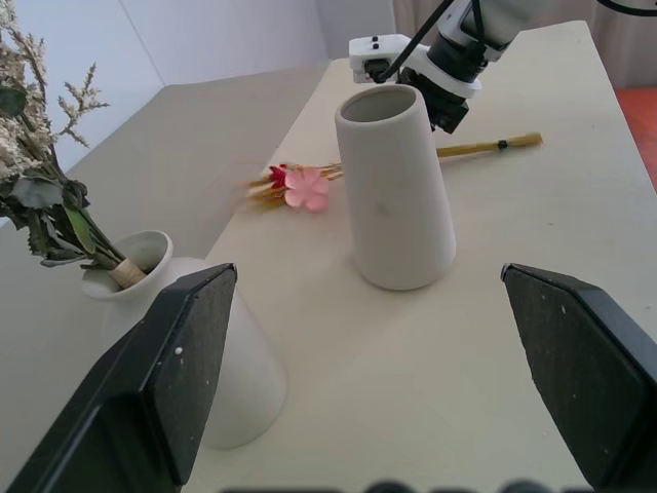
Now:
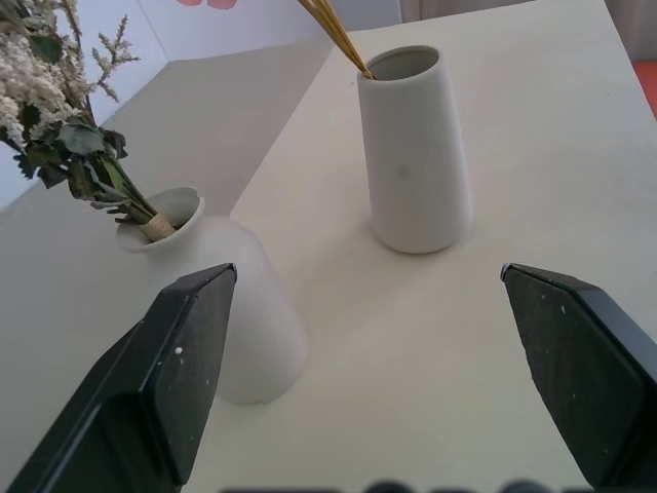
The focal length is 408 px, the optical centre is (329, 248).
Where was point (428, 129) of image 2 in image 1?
[407, 169]
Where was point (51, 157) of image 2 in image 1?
[6, 212]
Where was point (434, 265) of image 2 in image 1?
[417, 302]
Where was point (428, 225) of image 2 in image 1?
[410, 262]
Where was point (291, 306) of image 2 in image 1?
[268, 347]
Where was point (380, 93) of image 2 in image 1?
[357, 134]
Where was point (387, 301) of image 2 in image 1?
[369, 339]
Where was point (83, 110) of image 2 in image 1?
[44, 161]
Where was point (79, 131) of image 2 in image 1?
[36, 185]
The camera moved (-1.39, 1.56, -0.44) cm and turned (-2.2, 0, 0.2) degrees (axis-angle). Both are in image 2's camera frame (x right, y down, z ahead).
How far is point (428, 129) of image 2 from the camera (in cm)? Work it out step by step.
Same point in image 1: (407, 169)
Lens distortion: small
Corrected for the turn = (407, 169) rotated by (2.2, 0, -0.2) degrees = (407, 152)
Disparity in y = 152 − 129 = 23 px
Pixels from centre = 152 − 248 = -96 px
Depth = (focal length × move down − pixels from centre × move ahead) / disparity = (408 × 1.56 − (-96) × (-0.44)) / 23 = (636.48 − 42.24) / 23 = 594.24 / 23 = 25.8 cm
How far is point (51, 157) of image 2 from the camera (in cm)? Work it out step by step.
Same point in image 1: (6, 212)
Lens distortion: too large to triangulate
Estimated depth ≈ 15.1 cm
